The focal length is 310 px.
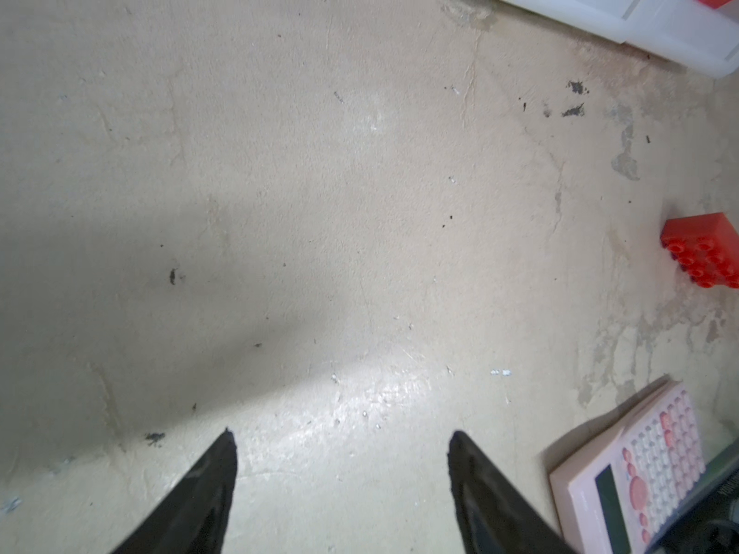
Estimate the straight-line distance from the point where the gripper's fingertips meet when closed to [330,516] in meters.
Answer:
0.093

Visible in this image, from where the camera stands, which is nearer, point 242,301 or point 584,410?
point 242,301

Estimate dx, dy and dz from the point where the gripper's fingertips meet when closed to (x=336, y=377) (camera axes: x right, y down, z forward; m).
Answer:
(-0.009, 0.001, 0.067)

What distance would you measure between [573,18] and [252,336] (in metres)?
0.254

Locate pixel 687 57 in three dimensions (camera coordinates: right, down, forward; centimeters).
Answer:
(22.7, -14.8, 24.1)

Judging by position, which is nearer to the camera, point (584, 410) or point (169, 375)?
point (169, 375)

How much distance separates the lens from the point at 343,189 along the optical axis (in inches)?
6.47

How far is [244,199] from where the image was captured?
144mm

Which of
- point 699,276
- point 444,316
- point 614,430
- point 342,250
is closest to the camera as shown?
point 342,250

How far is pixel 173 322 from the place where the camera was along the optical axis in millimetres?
131

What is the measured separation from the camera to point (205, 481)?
0.072 metres

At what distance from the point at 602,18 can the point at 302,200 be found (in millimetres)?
214

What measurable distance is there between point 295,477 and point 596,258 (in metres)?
0.246

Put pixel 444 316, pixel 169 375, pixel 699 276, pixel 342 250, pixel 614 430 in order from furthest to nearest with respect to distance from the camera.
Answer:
1. pixel 699 276
2. pixel 614 430
3. pixel 444 316
4. pixel 342 250
5. pixel 169 375

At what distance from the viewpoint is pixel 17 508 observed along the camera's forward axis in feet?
0.358

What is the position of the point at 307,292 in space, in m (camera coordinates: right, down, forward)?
(-0.033, 0.007, 0.156)

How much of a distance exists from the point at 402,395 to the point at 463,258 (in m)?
0.084

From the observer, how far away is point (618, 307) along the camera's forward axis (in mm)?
254

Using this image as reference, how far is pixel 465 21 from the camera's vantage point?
0.653 feet

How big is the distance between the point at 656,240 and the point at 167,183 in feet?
1.161

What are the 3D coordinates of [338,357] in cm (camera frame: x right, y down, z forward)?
(-1.7, 3.9, 16.2)

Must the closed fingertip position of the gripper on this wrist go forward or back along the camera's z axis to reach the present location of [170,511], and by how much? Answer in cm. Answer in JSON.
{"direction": "back", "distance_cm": 3.2}

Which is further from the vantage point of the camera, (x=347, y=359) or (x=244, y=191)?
(x=347, y=359)

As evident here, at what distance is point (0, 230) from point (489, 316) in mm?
240

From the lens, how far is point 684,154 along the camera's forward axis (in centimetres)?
29.4

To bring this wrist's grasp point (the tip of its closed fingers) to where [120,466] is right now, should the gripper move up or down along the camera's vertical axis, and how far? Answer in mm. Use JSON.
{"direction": "down", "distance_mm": 26}

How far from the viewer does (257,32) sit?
0.480ft
